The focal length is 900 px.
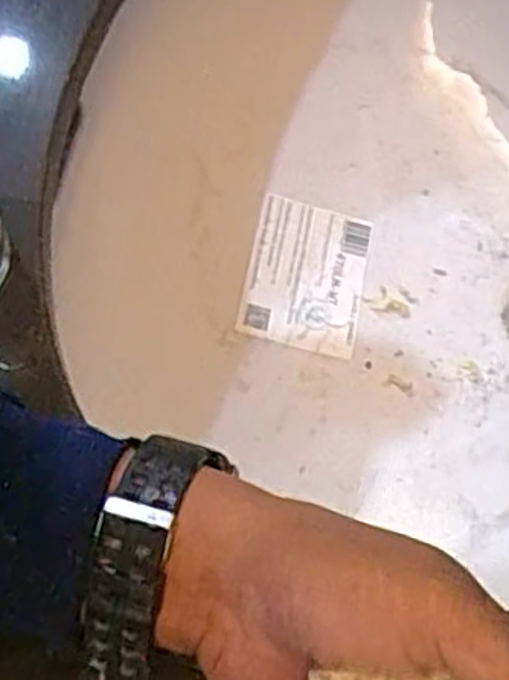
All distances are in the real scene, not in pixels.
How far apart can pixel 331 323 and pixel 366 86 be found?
172 mm

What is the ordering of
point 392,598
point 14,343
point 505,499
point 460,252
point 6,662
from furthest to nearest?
point 460,252 > point 505,499 > point 14,343 > point 6,662 > point 392,598

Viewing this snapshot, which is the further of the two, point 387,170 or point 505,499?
point 387,170

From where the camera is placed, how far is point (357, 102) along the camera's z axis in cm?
61.2

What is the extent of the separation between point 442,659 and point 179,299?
1.092 feet

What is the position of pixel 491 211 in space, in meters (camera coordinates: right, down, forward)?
(0.162, -0.088, 0.601)

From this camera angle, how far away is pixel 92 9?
0.45 m

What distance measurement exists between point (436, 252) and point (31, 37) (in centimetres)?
28.5

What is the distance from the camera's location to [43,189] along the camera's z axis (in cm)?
42.8

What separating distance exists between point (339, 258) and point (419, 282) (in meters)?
0.06

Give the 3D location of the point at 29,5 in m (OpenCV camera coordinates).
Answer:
(-0.114, -0.170, 0.458)

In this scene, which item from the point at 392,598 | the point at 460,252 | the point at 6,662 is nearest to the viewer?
the point at 392,598

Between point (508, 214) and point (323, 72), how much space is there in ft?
0.52

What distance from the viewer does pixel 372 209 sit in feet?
1.98

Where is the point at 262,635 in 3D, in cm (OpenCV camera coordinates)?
(0.3, 8.7, 27.3)

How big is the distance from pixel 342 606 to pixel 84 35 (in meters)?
0.32

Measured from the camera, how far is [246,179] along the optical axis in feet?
1.88

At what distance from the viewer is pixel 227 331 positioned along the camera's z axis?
21.69 inches

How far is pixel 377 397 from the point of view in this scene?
21.96 inches

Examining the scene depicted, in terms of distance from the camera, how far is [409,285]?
0.58 m

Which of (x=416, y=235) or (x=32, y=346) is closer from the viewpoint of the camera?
(x=32, y=346)

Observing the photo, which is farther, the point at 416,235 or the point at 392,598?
the point at 416,235

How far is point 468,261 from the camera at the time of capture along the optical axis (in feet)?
1.94
